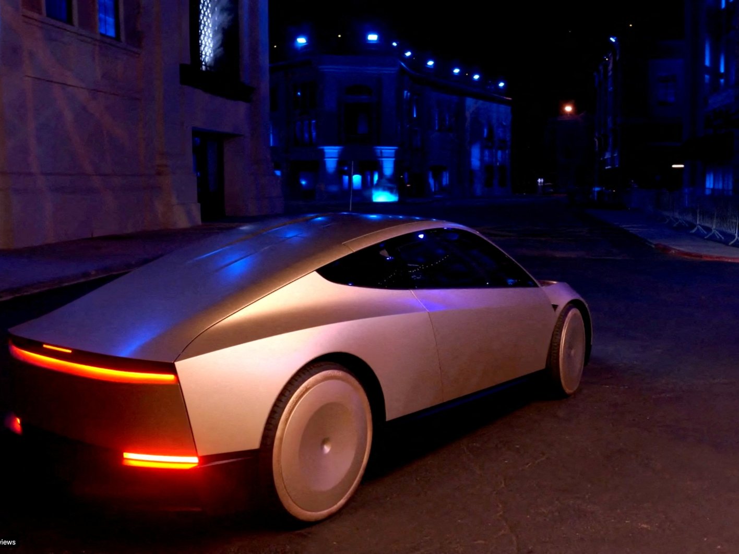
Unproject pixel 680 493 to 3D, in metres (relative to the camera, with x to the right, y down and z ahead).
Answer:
(1.68, 1.17, 4.46)

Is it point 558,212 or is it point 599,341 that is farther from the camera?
point 558,212

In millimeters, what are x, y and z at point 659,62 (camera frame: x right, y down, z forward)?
(22428, -16584, 63714)

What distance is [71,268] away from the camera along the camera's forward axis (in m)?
14.4

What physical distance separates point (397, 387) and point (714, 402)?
3087mm

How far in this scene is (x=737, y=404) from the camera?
6210 millimetres

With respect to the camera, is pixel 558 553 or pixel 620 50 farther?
pixel 620 50

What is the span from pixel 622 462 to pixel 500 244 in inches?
667

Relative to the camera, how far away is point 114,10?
960 inches

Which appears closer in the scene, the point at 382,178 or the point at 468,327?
the point at 468,327

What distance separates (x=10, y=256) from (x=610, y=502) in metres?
15.0

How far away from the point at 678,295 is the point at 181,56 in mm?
21631

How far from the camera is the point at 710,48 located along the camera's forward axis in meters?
42.3

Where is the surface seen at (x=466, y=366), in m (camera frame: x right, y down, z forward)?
(0.60, 0.55, 5.05)

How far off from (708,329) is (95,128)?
18.4m

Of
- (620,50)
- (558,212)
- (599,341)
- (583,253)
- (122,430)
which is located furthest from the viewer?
(620,50)

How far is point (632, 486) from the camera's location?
15.0ft

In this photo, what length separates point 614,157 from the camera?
7072cm

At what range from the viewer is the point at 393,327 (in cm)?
444

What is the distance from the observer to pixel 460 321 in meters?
4.97

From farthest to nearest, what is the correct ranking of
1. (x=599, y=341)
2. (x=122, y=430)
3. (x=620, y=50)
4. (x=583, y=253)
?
(x=620, y=50), (x=583, y=253), (x=599, y=341), (x=122, y=430)

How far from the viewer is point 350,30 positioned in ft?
237

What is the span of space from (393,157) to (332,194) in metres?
6.21
